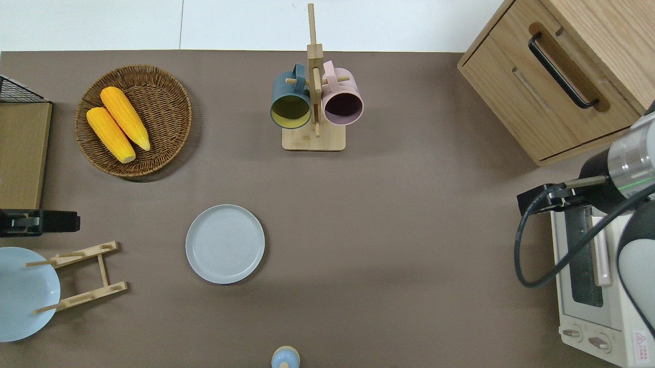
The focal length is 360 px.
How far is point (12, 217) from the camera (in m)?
0.417
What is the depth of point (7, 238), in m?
0.427
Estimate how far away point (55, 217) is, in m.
0.440
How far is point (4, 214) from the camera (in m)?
0.406
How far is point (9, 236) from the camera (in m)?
0.428
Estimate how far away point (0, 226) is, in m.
0.399
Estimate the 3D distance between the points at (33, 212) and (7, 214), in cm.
2.5
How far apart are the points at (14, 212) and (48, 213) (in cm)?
4.6
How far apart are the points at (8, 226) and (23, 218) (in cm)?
1.6
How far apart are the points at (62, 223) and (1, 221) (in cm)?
6.8
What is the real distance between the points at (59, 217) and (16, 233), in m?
0.049
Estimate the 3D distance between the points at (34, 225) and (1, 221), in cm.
2.9
